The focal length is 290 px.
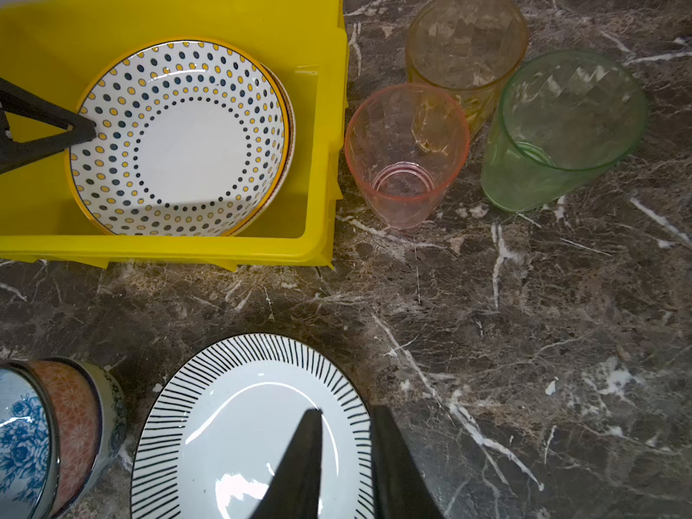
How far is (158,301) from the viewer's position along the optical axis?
306 mm

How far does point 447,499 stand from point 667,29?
44.6 cm

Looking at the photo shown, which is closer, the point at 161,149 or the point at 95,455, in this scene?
the point at 95,455

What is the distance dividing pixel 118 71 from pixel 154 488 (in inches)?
13.98

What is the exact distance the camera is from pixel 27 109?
243 millimetres

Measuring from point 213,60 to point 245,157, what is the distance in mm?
95

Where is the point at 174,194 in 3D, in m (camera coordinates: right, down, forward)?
(-0.174, -0.062, 0.294)

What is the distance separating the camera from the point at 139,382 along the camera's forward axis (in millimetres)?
290

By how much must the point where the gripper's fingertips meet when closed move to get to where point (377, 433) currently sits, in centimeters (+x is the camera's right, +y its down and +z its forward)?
(0.9, -0.5, -1.4)

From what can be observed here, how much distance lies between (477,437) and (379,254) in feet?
0.528

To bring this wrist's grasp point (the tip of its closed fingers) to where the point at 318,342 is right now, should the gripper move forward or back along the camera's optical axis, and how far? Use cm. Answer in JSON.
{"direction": "forward", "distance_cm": 17.3}

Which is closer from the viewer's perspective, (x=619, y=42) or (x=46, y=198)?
(x=619, y=42)

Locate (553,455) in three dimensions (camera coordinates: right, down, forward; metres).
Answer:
(0.157, 0.139, 0.221)

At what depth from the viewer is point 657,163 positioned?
0.251 meters

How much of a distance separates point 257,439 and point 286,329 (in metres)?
0.086

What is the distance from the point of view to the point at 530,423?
0.749ft

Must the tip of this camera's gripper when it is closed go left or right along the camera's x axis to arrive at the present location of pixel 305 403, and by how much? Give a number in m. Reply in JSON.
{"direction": "left", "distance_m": 0.033}

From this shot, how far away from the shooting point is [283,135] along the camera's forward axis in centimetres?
26.2

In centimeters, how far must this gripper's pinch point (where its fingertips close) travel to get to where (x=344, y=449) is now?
15.9

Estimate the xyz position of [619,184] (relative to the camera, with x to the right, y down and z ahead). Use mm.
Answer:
(240, -62, 253)

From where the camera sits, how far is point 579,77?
19.7 centimetres

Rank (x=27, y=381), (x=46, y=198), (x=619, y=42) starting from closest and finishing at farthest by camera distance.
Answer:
1. (x=27, y=381)
2. (x=619, y=42)
3. (x=46, y=198)

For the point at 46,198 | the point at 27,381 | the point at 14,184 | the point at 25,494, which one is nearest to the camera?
the point at 27,381

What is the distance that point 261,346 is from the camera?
24.5 centimetres

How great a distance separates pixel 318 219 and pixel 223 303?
16.3 centimetres

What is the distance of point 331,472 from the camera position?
0.227m
